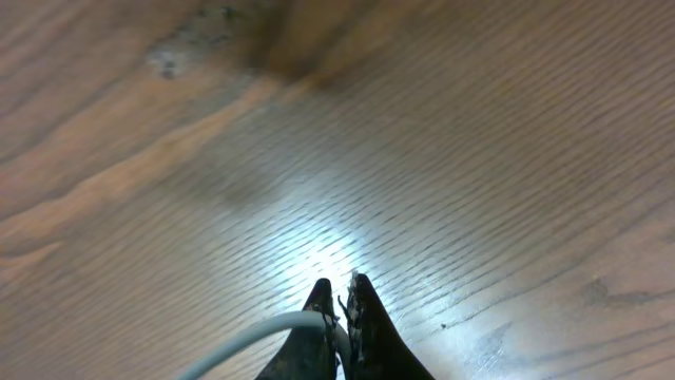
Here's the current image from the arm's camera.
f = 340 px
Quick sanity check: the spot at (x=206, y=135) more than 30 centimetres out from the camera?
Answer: nope
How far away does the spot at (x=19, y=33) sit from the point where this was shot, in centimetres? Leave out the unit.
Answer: 15.0
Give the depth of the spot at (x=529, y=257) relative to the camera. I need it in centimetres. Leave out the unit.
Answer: 19.5
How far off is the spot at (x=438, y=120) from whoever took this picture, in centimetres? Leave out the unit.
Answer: 17.0
